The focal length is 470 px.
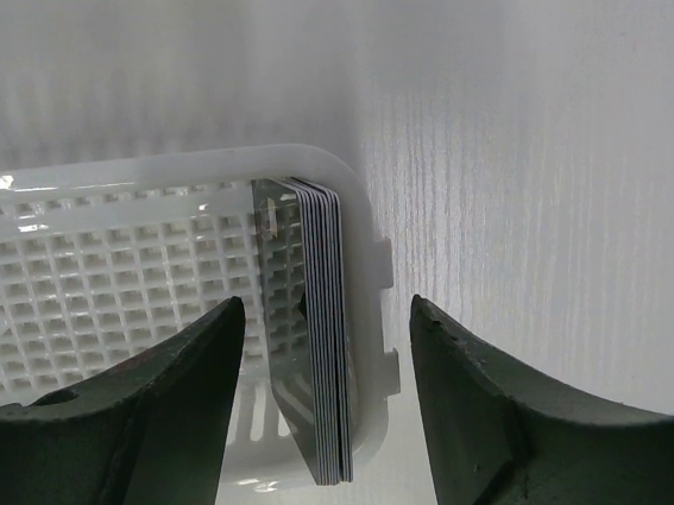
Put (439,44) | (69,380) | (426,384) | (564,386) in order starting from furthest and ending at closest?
(69,380) → (439,44) → (426,384) → (564,386)

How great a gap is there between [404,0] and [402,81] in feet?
0.081

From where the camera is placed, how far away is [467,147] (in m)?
0.162

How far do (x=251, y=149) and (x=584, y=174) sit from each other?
0.392 ft

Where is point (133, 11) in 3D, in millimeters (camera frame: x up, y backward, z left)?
(75, -141, 63)

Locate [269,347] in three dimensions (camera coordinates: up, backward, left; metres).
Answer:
(-0.035, -0.174, 0.025)

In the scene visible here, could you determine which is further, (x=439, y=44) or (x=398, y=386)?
(x=398, y=386)

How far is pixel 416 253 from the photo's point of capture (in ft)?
0.563

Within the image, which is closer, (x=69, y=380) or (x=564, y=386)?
(x=564, y=386)

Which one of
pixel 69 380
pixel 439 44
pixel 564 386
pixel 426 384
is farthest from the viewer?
pixel 69 380

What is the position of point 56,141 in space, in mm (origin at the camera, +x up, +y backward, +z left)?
(36, -151, 92)

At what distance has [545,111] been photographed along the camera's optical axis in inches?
6.29

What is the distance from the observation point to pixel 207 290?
0.167 meters

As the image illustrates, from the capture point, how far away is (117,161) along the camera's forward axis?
15.3cm

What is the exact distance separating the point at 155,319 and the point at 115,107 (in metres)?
0.074

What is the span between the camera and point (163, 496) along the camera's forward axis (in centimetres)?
7.9

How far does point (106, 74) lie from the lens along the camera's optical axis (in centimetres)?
14.6

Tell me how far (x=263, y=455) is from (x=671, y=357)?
0.175m

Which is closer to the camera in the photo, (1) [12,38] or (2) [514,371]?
(2) [514,371]

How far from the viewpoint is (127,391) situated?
0.077 m

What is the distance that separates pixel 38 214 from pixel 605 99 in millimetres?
198

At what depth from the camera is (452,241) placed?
17.1 centimetres

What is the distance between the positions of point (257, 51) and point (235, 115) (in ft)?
0.070
